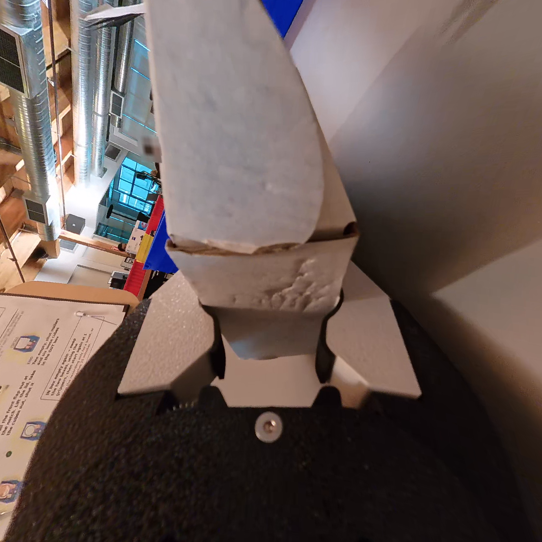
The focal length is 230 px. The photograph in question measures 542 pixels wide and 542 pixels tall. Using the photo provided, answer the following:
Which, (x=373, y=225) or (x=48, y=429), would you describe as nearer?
(x=48, y=429)

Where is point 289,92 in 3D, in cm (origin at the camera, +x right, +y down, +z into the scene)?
(0.4, -3.8, 4.9)

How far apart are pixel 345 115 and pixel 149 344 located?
9.05 inches

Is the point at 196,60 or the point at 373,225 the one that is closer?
the point at 196,60

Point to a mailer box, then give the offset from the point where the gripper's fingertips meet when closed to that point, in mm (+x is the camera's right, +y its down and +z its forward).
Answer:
(243,135), offset (-6, -16, -101)

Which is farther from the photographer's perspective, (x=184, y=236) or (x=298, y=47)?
(x=298, y=47)

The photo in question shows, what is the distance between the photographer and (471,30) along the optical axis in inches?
4.83

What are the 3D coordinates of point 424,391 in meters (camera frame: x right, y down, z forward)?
(0.041, 0.032, 0.061)

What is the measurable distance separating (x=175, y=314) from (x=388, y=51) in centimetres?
24.4

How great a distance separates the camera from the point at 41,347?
1.185 ft

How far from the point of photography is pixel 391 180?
0.14 meters

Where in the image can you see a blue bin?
(159,249)

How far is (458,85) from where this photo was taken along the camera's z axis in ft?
0.39

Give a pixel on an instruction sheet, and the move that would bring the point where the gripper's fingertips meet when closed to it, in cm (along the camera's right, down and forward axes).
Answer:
(44, 366), offset (-34.8, 16.1, 19.6)

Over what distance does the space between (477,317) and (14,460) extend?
52.1 cm

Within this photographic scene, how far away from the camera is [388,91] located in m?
0.16

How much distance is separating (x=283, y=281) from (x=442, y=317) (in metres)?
0.07

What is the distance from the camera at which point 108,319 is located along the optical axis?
39.0cm

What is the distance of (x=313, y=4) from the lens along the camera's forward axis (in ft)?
1.28

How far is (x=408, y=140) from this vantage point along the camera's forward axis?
0.14m
